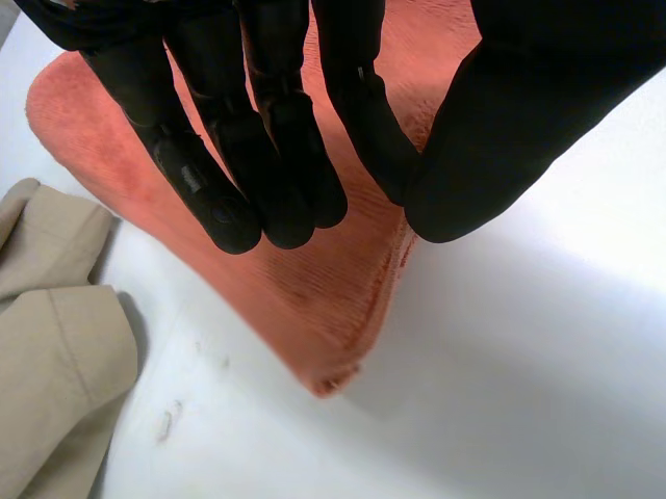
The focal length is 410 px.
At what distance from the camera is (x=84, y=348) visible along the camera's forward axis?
0.223 m

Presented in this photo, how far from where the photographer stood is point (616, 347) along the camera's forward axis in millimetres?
142

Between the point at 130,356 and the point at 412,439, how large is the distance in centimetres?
16.7

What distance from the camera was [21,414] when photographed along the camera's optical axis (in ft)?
0.670

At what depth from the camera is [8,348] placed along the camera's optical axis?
0.221m

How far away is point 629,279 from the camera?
146mm

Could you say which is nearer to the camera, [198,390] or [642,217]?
[642,217]

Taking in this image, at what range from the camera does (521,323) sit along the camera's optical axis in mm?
154

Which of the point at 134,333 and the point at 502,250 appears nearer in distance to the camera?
the point at 502,250

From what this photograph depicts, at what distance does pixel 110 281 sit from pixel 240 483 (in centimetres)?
16.5

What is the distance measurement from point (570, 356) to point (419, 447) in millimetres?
66

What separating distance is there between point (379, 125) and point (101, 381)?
0.202 meters

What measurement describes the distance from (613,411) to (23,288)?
31.5 centimetres

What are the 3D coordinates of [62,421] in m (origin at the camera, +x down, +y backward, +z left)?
(0.088, -0.210, 0.141)

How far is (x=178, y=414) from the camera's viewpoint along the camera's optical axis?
0.222m

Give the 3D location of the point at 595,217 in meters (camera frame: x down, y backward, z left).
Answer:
(-0.014, -0.155, -0.100)

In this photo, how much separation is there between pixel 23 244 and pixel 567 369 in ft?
1.069

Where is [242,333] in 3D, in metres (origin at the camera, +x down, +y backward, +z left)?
(0.043, -0.217, 0.048)

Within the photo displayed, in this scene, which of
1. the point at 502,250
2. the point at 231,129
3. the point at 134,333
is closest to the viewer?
the point at 231,129

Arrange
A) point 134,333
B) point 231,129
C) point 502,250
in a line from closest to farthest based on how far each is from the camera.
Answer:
point 231,129 < point 502,250 < point 134,333

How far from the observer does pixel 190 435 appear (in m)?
0.214

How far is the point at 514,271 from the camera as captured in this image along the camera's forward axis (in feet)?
0.526
